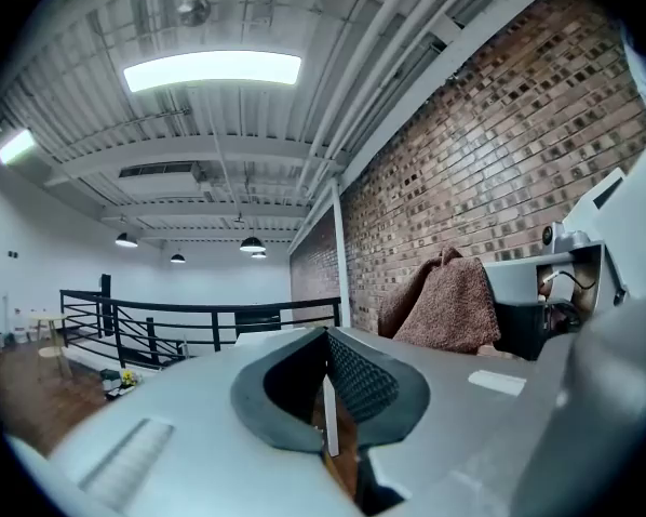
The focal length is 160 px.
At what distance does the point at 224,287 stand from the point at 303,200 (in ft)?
13.321

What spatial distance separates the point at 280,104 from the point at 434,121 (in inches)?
59.94

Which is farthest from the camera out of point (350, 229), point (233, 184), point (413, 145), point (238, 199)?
point (238, 199)

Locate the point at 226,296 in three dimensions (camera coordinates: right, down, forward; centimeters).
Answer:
(-330.4, 134.4, 509.5)

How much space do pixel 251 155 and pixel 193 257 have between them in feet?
16.772

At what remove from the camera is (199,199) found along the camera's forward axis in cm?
294.4

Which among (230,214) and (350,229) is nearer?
(350,229)

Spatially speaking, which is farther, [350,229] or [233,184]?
[233,184]

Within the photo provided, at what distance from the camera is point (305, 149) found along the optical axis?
1853 millimetres

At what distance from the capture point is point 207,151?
1.444 metres

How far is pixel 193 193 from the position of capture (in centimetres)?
265.5

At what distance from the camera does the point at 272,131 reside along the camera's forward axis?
165.5 cm

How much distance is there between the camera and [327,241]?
2.753 meters

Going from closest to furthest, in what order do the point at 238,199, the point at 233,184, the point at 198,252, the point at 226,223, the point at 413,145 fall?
the point at 413,145
the point at 233,184
the point at 238,199
the point at 226,223
the point at 198,252

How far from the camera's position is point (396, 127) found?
3.548 feet

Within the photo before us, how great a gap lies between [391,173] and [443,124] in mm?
577

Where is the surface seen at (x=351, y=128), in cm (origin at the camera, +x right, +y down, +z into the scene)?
(27.1, -124.0, 127.7)

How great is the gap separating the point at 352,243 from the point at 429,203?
3.573 ft

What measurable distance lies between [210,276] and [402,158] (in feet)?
20.285

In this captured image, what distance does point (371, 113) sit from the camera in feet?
4.681

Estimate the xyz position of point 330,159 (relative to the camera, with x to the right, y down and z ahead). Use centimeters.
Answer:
(8.0, -115.3, 171.0)

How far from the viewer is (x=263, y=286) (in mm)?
5554

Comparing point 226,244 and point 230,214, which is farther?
point 226,244
